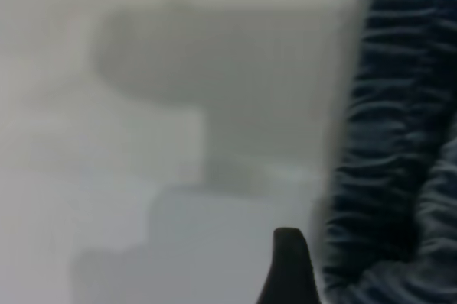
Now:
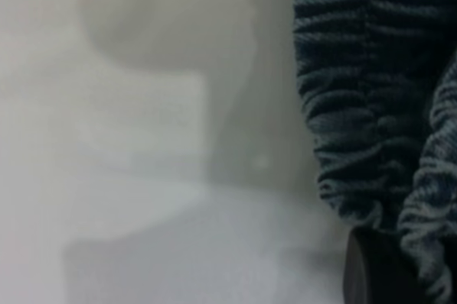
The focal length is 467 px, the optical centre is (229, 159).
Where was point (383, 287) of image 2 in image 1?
on the gripper
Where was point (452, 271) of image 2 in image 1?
on the gripper
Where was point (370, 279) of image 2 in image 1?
on the gripper
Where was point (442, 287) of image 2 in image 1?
on the gripper
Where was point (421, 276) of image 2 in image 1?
on the gripper
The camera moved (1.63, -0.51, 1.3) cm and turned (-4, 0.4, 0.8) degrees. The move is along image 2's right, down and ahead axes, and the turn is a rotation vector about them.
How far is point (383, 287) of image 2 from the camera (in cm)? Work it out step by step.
Match in image 1: it moves with the camera, so can't triangulate
Estimated depth ≈ 9.6 cm
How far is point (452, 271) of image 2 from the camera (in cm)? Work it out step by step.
Match in image 1: it moves with the camera, so can't triangulate
Estimated depth ≈ 10.4 cm
